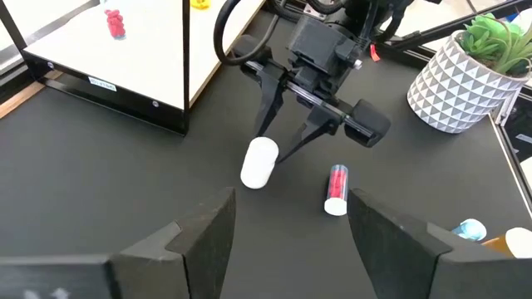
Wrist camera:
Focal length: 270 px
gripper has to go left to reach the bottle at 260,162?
yes
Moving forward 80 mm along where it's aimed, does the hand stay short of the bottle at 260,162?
yes
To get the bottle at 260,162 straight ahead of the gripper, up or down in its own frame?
down
